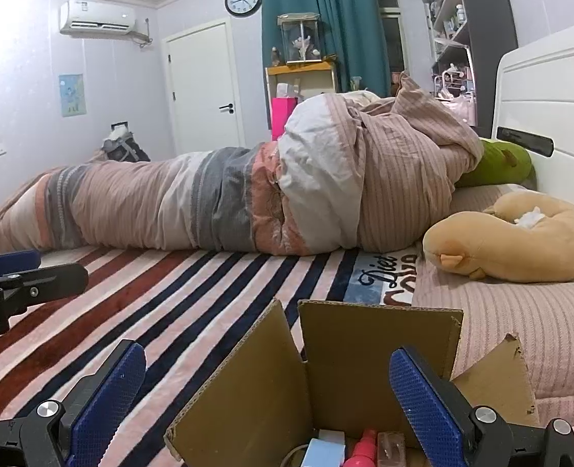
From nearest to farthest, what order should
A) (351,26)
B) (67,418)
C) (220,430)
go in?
1. (67,418)
2. (220,430)
3. (351,26)

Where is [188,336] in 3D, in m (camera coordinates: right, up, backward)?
(-0.159, -0.166, -0.474)

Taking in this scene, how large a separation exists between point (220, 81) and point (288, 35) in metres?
0.95

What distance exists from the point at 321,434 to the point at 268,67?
3.00 m

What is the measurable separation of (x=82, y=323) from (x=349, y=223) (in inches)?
22.94

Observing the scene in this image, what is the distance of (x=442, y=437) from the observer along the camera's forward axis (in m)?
0.07

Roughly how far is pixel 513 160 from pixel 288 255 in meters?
0.66

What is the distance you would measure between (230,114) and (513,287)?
3311mm

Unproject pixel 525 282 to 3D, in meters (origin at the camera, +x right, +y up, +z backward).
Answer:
(0.356, -0.063, -0.364)

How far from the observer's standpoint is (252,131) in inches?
127.20

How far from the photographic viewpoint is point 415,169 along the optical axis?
1.893 feet

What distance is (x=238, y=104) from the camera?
3.16m

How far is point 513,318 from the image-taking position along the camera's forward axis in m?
0.29

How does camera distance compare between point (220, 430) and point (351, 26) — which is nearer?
point (220, 430)

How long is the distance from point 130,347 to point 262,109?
329.4cm

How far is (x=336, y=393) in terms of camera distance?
0.27 metres

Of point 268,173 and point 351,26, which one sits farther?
point 351,26

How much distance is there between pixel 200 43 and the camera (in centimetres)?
299.0

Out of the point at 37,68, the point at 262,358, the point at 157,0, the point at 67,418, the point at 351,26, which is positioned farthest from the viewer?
the point at 157,0

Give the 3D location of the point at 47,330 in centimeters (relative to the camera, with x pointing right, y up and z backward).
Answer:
(-47.5, -18.4, -47.3)

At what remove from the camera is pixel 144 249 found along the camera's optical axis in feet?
2.73

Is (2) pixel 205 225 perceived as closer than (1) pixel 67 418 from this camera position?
No

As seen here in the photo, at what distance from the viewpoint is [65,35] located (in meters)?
1.92
